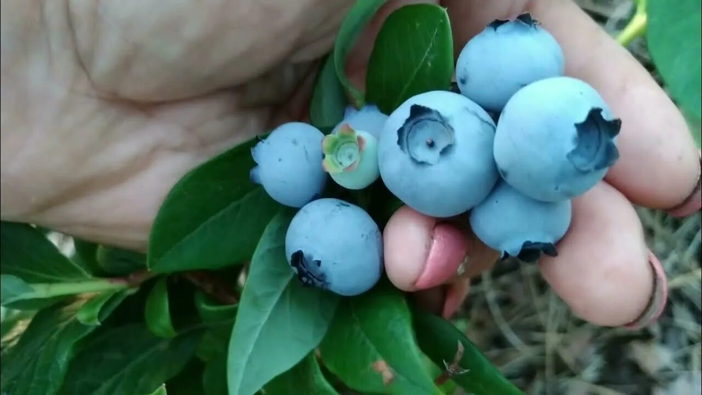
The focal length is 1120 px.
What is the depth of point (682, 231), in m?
0.285
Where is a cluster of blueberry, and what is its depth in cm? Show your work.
Location: (448, 157)
Edge pixels: (288, 230), (605, 104)
Apparent size = √((605 - 288)² + (230 - 104)²) = 341 px
True size ≈ 4.9 cm
Distance = focal length × true size / apparent size = 1120 × 4.9 / 341 = 16.1 cm
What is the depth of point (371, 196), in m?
0.191
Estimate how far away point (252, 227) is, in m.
0.200
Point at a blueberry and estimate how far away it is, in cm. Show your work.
Location: (556, 139)
Edge pixels: (508, 182), (601, 97)
Apparent size = √((601 - 508)² + (182 - 97)²) = 126 px
True size ≈ 1.7 cm
Distance = focal length × true size / apparent size = 1120 × 1.7 / 126 = 15.1 cm
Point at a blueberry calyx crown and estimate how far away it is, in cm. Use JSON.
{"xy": [594, 142], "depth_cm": 14.8}
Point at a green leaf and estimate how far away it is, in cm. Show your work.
Location: (211, 215)
Edge pixels: (158, 270), (258, 140)
Apparent size = √((258 - 158)² + (270 - 140)²) = 164 px
True size ≈ 2.9 cm
Distance = focal length × true size / apparent size = 1120 × 2.9 / 164 = 19.8 cm
